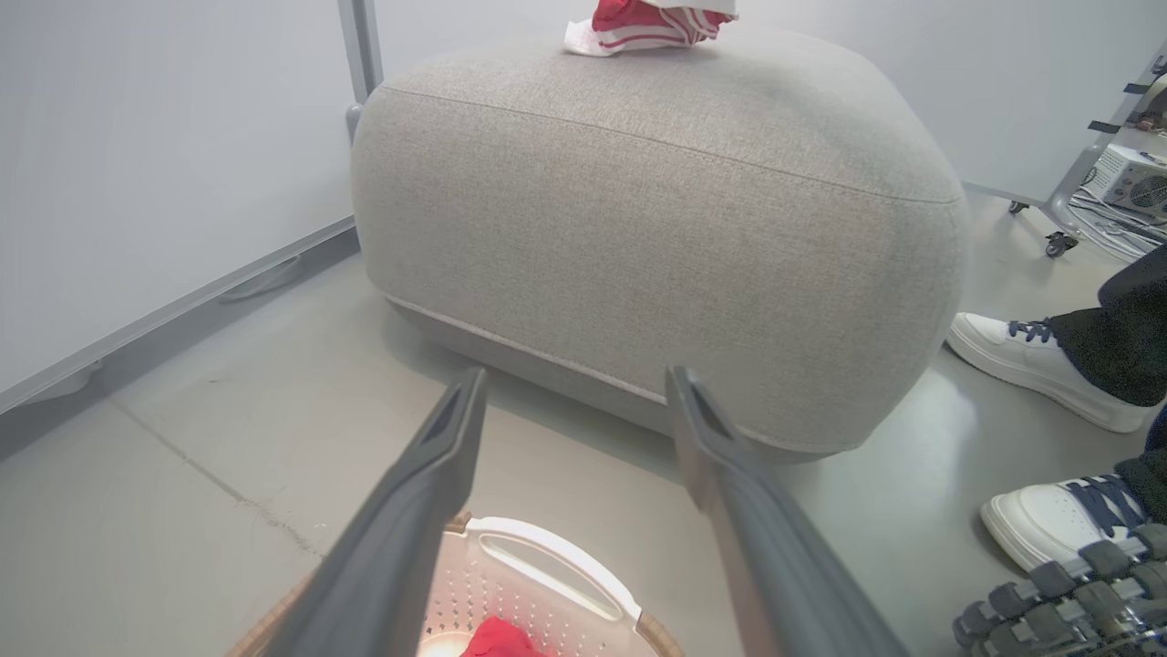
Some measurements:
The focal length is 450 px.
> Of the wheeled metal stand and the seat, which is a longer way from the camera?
Looks like the wheeled metal stand.
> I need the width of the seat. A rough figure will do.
Around 37 cm across.
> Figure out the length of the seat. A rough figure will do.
Somewhere around 53 cm.
